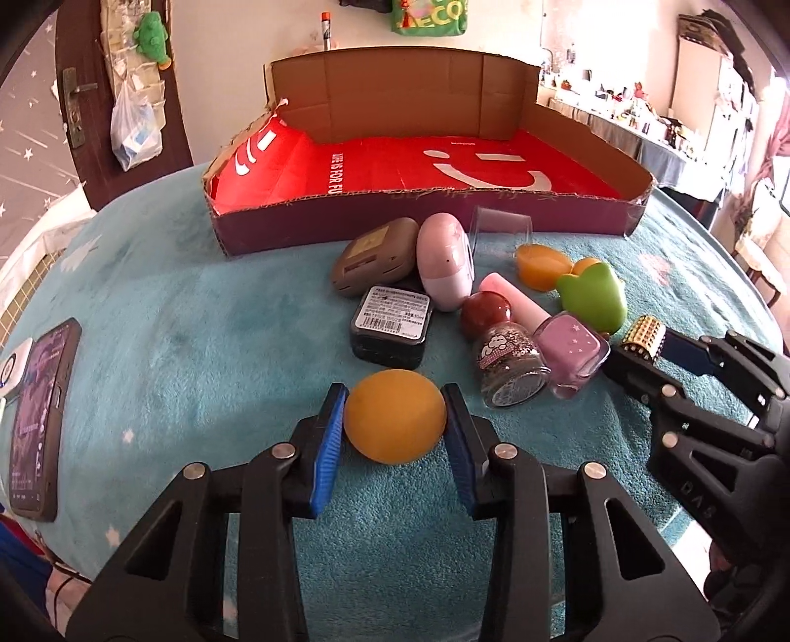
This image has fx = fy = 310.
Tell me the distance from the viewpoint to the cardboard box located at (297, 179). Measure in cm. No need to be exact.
26 centimetres

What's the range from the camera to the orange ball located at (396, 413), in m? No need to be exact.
0.10 metres

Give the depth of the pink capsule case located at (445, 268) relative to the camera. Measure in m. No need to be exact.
0.14 metres

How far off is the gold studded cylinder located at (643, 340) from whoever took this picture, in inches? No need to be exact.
5 inches

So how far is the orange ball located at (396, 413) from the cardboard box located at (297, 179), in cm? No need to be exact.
25 centimetres

